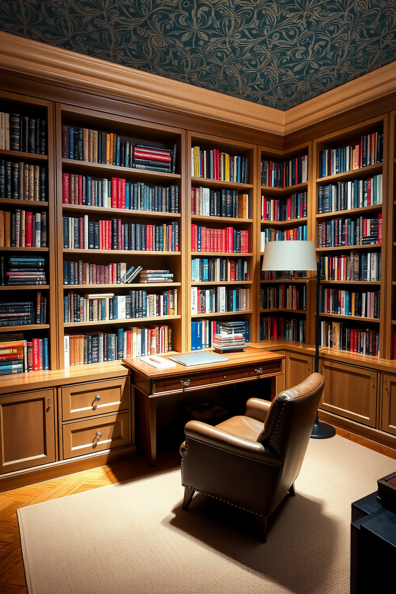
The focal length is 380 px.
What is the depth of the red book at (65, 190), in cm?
292.0
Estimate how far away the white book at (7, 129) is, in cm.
268.0
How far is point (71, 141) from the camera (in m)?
2.928
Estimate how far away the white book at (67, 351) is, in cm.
297.5
